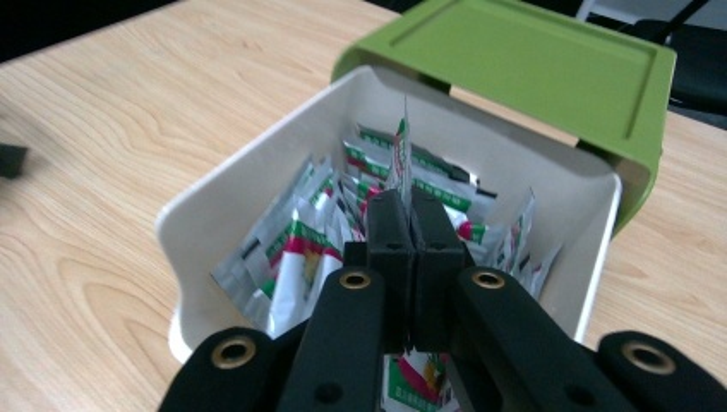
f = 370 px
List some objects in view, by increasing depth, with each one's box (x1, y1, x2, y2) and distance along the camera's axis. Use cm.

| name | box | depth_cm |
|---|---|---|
| black plastic part | [159, 328, 276, 412] | 6.3 |
| black plastic part | [453, 266, 634, 412] | 6.5 |
| black plastic part | [597, 331, 727, 412] | 6.5 |
| black plastic part | [278, 268, 386, 412] | 6.7 |
| black plastic part | [412, 189, 465, 352] | 9.7 |
| black plastic part | [367, 191, 415, 354] | 9.9 |
| white plastic container | [156, 67, 621, 360] | 16.6 |
| green plastic lid | [333, 0, 676, 233] | 18.1 |
| black chair | [624, 0, 727, 115] | 81.3 |

